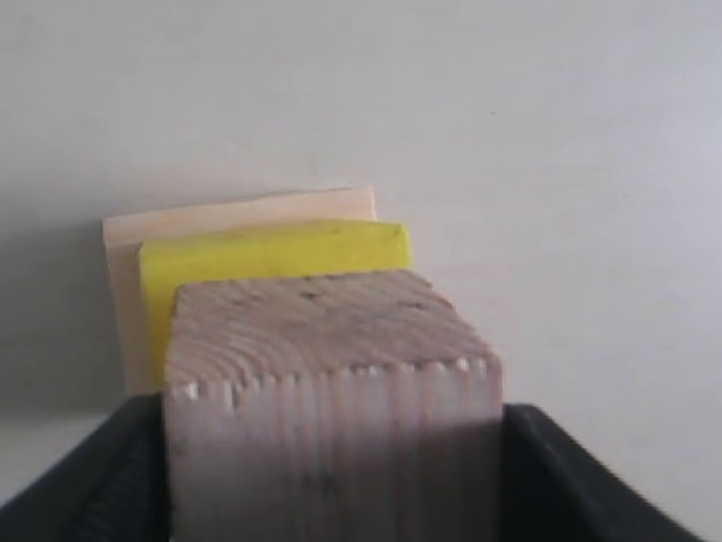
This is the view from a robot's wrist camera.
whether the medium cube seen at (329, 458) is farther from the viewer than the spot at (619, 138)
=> No
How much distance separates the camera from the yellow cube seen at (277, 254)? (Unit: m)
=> 0.16
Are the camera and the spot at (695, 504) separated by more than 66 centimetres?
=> No
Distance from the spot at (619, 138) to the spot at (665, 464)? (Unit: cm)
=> 15
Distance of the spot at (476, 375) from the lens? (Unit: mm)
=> 105
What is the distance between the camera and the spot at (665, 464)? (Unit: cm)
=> 36
